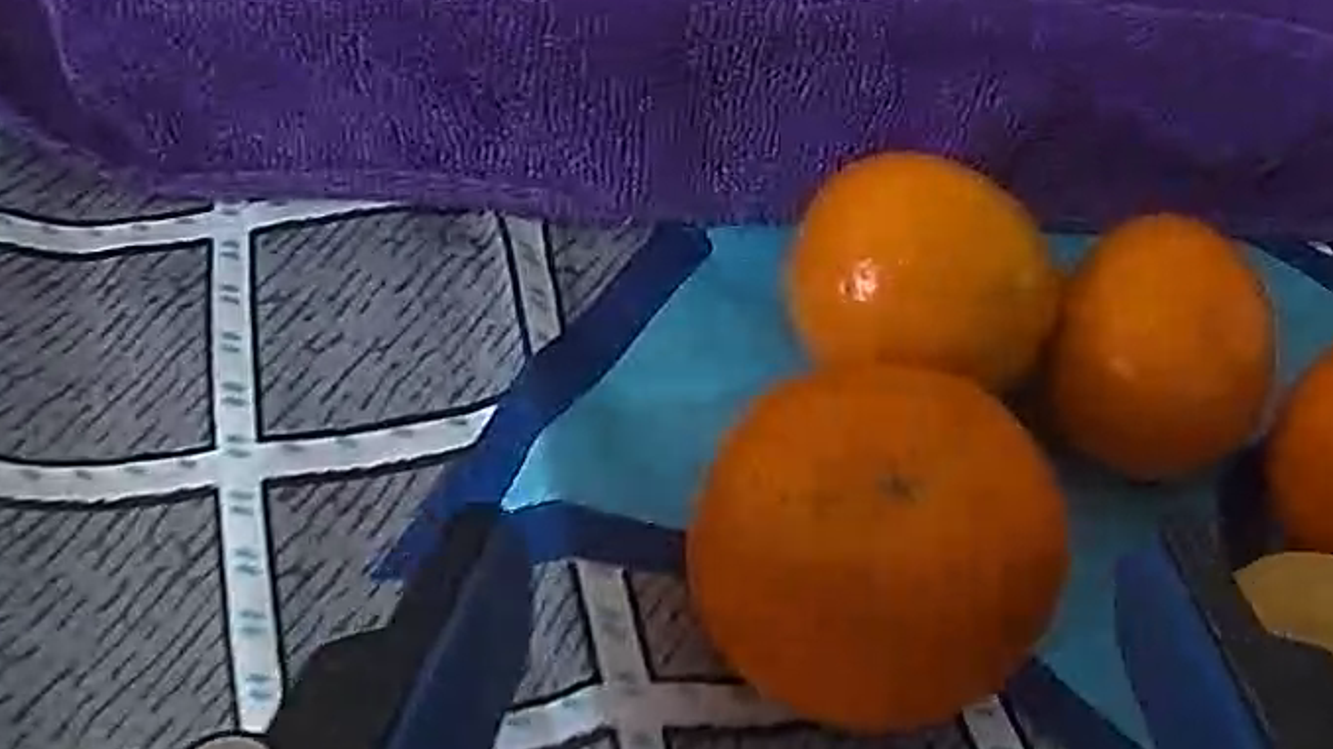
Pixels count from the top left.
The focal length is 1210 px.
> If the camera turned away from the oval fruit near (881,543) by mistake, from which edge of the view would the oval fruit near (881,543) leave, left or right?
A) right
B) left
A
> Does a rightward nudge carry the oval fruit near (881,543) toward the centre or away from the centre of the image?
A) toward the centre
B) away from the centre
B
